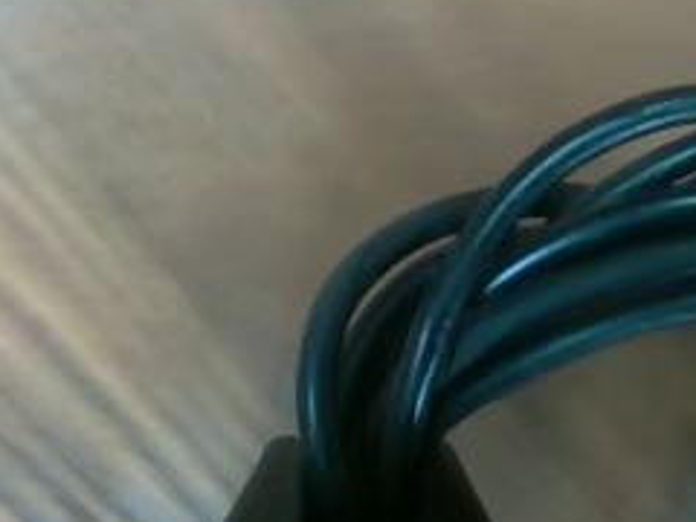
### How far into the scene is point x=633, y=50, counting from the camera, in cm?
Maybe 15.7 cm.

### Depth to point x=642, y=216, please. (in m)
I'd say 0.102 m.

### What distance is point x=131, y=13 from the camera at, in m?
Depth: 0.140 m.

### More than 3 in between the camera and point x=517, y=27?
Yes.

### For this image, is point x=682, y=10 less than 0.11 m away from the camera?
No.

